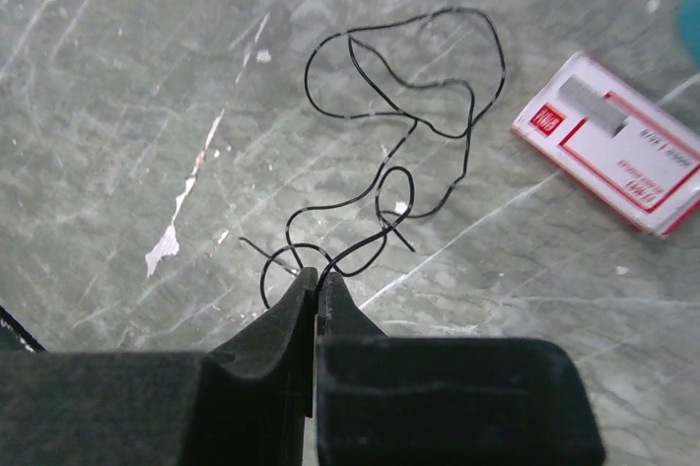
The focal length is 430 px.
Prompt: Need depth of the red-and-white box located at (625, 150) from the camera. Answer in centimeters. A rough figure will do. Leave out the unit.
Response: 16

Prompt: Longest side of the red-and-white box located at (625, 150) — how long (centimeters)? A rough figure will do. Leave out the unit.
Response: 7

